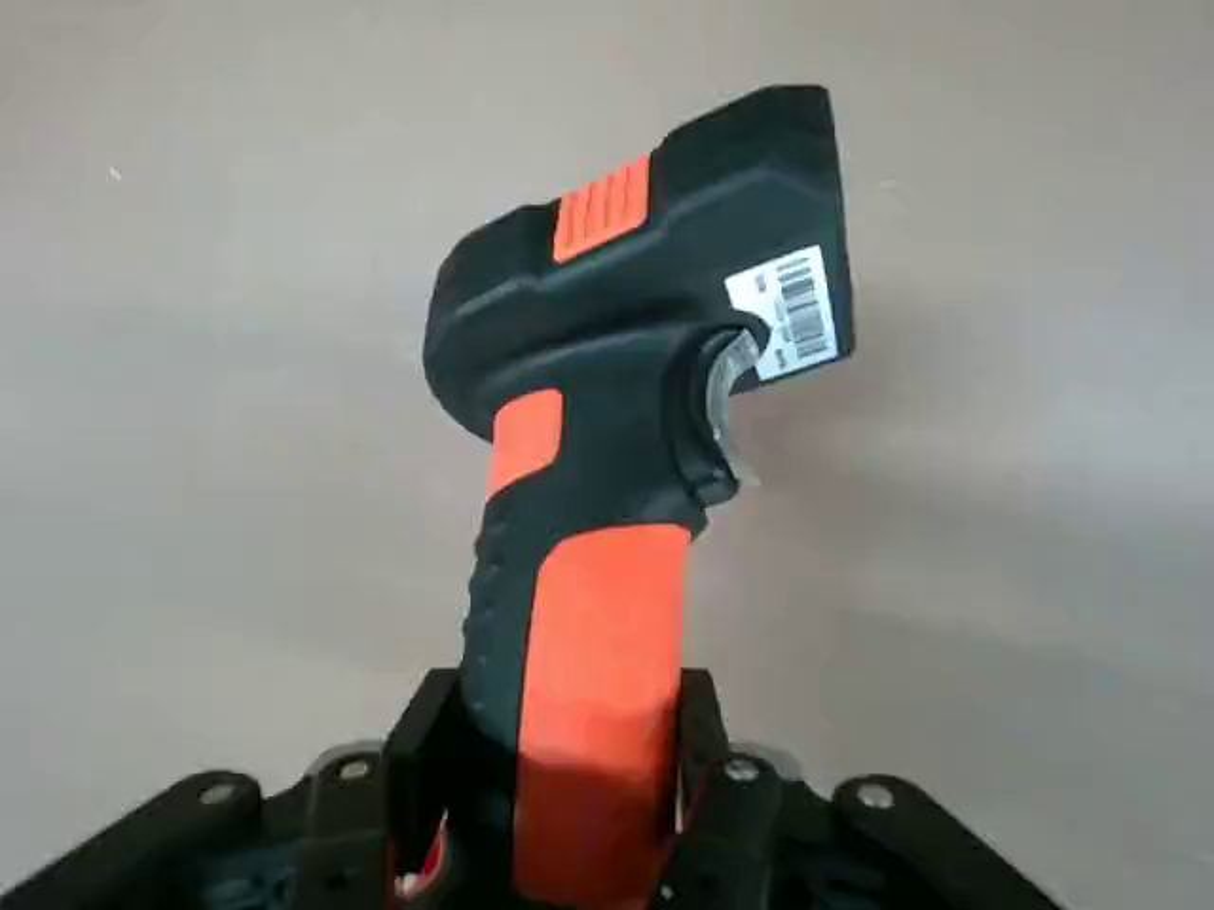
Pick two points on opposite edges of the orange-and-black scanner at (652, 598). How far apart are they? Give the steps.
True span ≈ 11.9 cm
Edges: (629, 165), (665, 839)
Span in the image = √((665 - 629)² + (839 - 165)²) = 675 px
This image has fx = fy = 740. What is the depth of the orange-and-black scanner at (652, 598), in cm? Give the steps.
Distance from the camera = focal length × true span / span in the image = 740 × 11.9 / 675 = 13.0 cm
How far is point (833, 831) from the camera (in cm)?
10.0
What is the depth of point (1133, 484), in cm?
28.6
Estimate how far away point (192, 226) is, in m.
0.34
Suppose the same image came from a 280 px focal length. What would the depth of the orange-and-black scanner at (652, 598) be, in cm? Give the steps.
Distance from the camera = focal length × true span / span in the image = 280 × 11.9 / 675 = 4.9 cm
